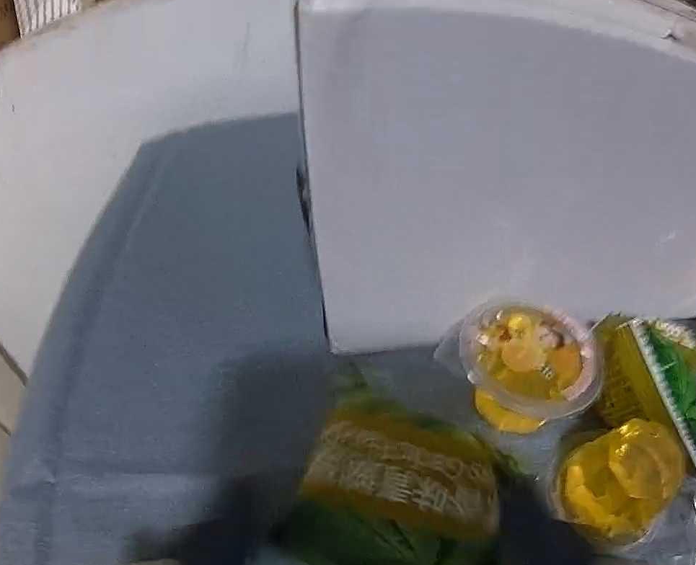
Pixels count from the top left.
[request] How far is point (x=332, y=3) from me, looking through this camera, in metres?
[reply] ~0.081 m
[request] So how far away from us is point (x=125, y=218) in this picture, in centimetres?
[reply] ~24.8 cm
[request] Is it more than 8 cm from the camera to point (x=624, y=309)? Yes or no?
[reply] Yes
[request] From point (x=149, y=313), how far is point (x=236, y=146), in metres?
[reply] ~0.161 m
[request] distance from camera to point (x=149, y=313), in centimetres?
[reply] ~18.5 cm
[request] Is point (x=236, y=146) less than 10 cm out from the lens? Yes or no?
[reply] No
